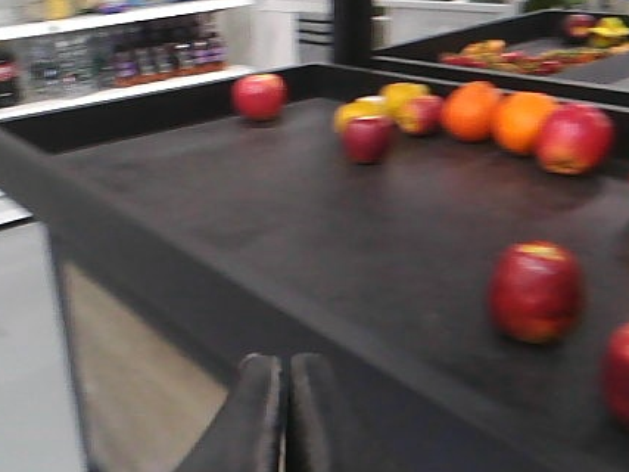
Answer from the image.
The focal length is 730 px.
| closer one (the spot at pixel (563, 376), the spot at pixel (267, 117)) | The spot at pixel (563, 376). |
| the spot at pixel (399, 182)–the spot at pixel (133, 384) distance | 48.7 cm. |
| est. distance the spot at pixel (192, 64) to the spot at pixel (118, 46) | 32.2 cm. |
| farther from viewpoint the spot at pixel (133, 384) vs the spot at pixel (118, 46) | The spot at pixel (118, 46). |
| the spot at pixel (192, 64) depth estimate | 318.8 cm. |
| distance from camera to the spot at pixel (482, 297) | 70.3 cm. |
